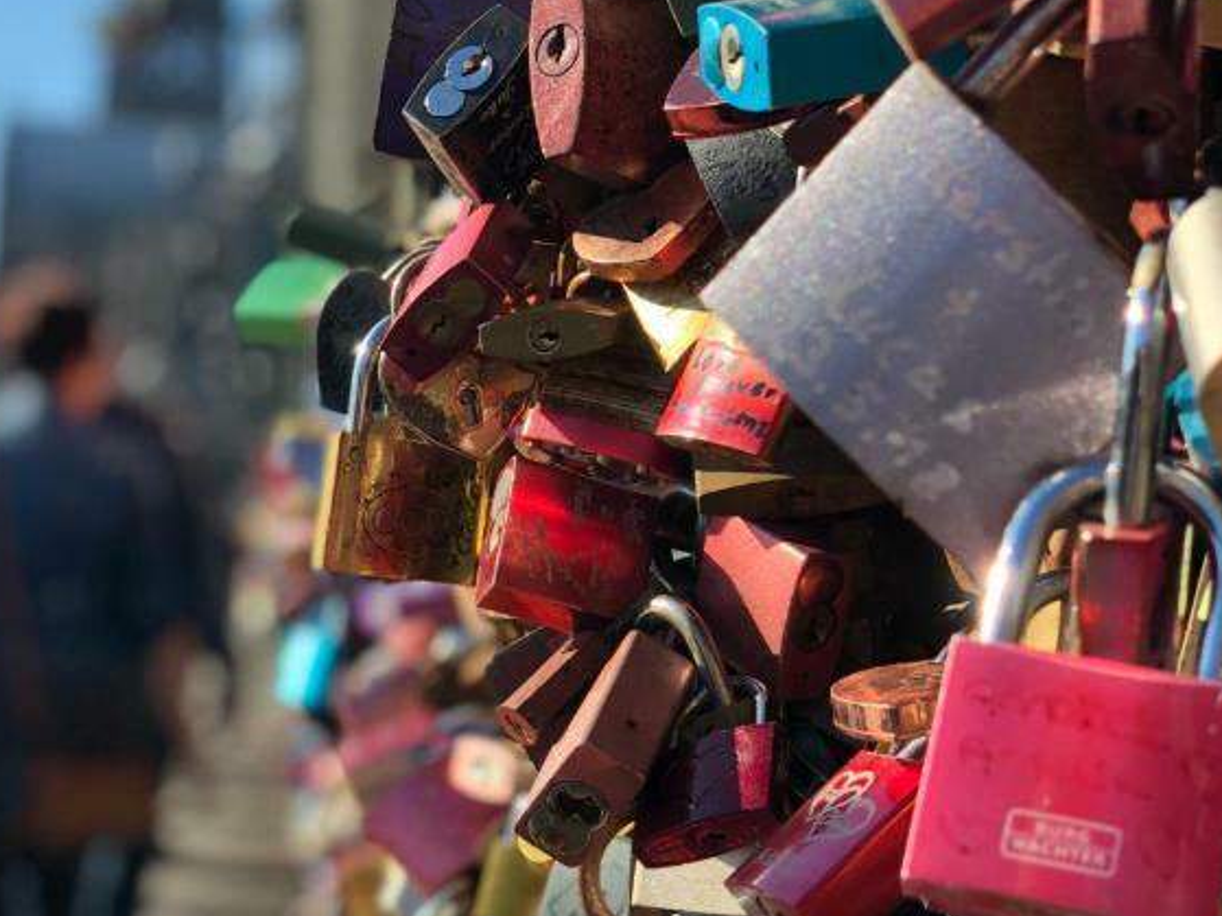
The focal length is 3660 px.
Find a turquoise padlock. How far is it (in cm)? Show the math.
Pixel: (803, 47)
Opposite edges: (702, 49), (962, 47)
Size in the image = √((962 - 702)² + (49 - 47)²) = 260 px
Actual size ≈ 5.1 cm
Distance from the camera = focal length × actual size / size in the image = 3660 × 5.1 / 260 = 71.8 cm
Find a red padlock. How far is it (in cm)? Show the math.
Pixel: (711, 770)
Opposite edges: (689, 860), (702, 621)
Size in the image = √((702 - 689)² + (860 - 621)²) = 239 px
Actual size ≈ 5.0 cm
Distance from the camera = focal length × actual size / size in the image = 3660 × 5.0 / 239 = 76.6 cm
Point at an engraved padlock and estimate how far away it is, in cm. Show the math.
Pixel: (394, 497)
Opposite edges: (359, 344), (423, 580)
Size in the image = √((423 - 359)² + (580 - 344)²) = 245 px
Actual size ≈ 5.8 cm
Distance from the camera = focal length × actual size / size in the image = 3660 × 5.8 / 245 = 86.6 cm
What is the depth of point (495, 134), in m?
0.797
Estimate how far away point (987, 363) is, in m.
0.661
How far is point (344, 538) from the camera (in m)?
0.863
